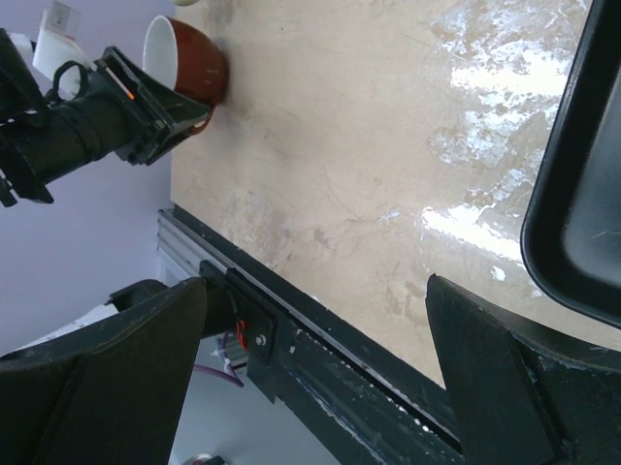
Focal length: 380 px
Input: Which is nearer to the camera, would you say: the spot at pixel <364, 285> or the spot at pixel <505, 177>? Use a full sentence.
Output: Comparing how far the spot at pixel <364, 285> and the spot at pixel <505, 177> are from the camera, the nearer is the spot at pixel <505, 177>.
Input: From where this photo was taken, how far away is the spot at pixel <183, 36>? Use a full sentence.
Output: In this image, the depth of the spot at pixel <183, 36> is roughly 42.8 centimetres.
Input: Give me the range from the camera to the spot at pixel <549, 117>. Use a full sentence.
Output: In this image, the depth of the spot at pixel <549, 117> is roughly 22.8 centimetres.
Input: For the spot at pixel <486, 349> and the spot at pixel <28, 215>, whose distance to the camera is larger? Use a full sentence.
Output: Ranking the spot at pixel <486, 349> and the spot at pixel <28, 215> by depth, the farther comes out as the spot at pixel <28, 215>.
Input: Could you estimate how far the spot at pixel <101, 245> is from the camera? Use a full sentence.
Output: Relative to the camera, the spot at pixel <101, 245> sits at a depth of 67.0 centimetres.
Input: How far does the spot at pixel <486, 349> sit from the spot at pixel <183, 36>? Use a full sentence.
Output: The spot at pixel <486, 349> lies at a distance from the spot at pixel <183, 36> of about 46.4 centimetres.
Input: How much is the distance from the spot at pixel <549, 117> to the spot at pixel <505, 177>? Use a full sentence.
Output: Measured point to point, the spot at pixel <549, 117> and the spot at pixel <505, 177> are 4.3 centimetres apart.
